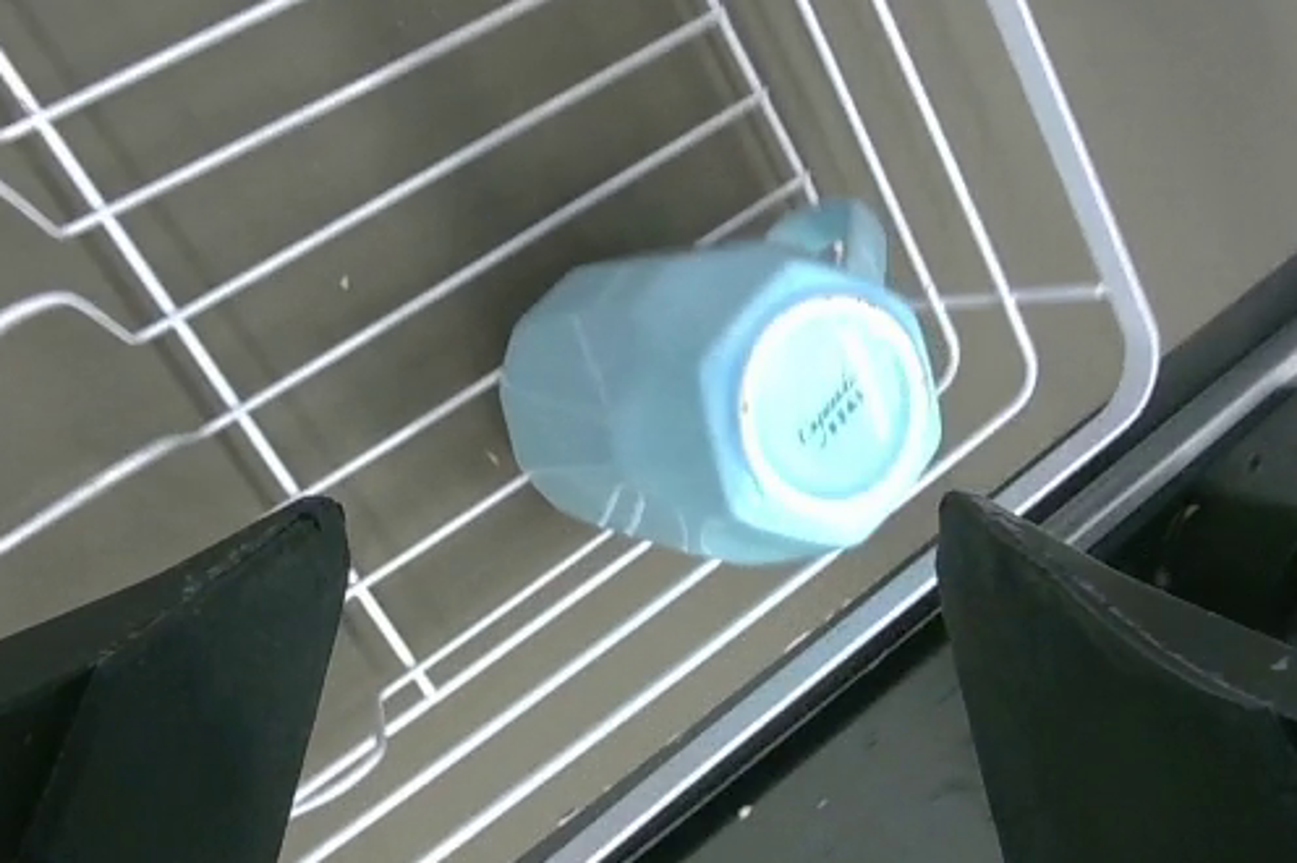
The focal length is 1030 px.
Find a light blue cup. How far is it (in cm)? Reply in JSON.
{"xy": [725, 401], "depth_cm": 20.5}
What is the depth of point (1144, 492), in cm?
43.7
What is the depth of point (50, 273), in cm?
27.5
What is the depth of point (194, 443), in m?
0.292
